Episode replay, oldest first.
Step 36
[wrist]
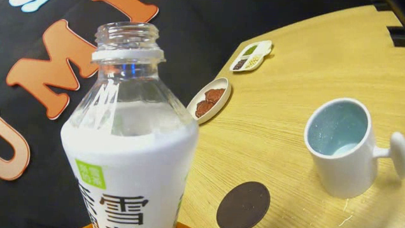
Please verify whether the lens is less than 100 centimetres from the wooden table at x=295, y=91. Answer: yes
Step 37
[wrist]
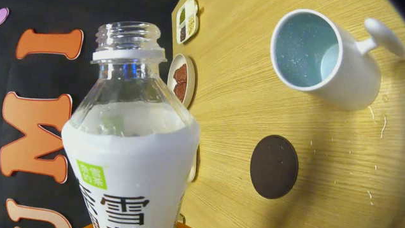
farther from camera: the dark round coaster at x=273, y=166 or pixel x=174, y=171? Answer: That would be the dark round coaster at x=273, y=166.
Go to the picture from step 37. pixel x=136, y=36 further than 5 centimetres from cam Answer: yes
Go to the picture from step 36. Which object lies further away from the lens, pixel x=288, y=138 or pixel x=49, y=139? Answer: Pixel x=49, y=139, by depth.
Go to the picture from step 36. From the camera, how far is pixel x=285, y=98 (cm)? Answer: I'd say 46.2 centimetres.
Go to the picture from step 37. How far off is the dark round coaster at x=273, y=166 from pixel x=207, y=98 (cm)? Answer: roughly 28.1 centimetres
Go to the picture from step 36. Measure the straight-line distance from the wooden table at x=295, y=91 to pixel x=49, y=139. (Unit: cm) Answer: About 80.7 centimetres apart.
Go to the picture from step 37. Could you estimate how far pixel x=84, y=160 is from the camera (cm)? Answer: Pixel x=84, y=160 sits about 6.4 centimetres away.
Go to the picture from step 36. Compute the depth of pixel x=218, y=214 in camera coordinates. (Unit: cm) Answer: The depth is 33.5 centimetres.
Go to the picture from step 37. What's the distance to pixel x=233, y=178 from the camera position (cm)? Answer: Pixel x=233, y=178 sits about 37.1 centimetres away.
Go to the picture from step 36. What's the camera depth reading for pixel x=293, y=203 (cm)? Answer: Around 26.2 centimetres.
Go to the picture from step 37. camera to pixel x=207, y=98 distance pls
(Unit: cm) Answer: The depth is 52.1 centimetres.
